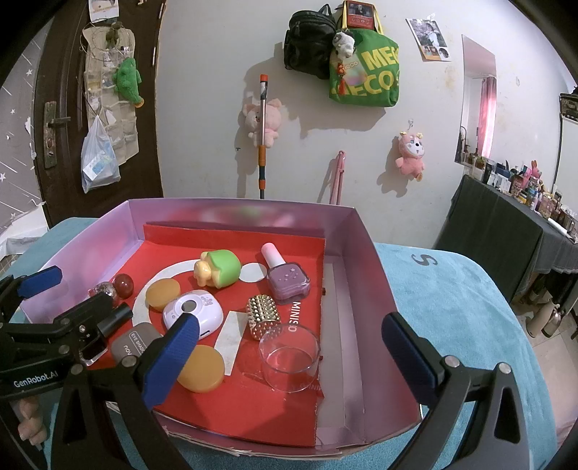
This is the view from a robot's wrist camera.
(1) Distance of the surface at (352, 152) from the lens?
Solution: About 101.9 centimeters
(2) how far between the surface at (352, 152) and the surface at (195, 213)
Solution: About 98.9 centimeters
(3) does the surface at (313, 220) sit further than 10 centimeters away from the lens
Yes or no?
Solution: Yes
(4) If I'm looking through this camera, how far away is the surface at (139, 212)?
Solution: About 26.2 centimeters
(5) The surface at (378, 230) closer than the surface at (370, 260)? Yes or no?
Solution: No
